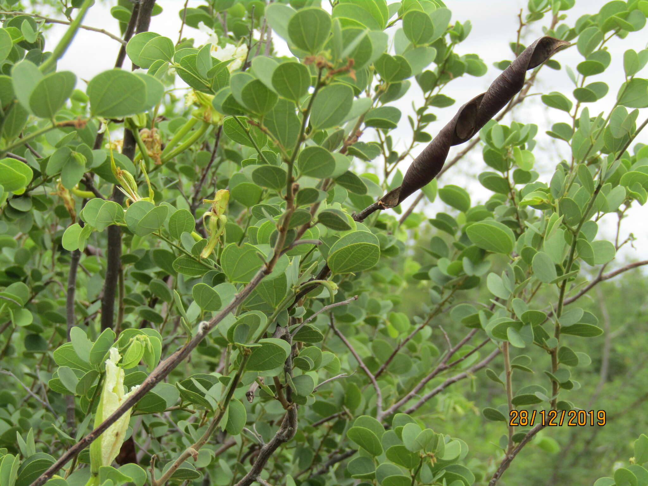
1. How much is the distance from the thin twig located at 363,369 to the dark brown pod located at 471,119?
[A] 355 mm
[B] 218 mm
B
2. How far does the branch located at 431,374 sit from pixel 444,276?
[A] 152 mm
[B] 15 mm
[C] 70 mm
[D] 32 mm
C
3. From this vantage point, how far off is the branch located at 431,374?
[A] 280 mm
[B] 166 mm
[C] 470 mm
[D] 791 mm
C
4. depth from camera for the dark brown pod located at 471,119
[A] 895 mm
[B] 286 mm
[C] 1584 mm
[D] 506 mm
B
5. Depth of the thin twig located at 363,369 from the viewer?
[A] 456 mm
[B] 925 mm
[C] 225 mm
A
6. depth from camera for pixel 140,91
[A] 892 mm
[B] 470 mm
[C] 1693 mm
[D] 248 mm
D
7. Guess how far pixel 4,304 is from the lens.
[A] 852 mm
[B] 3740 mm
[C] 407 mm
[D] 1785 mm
C
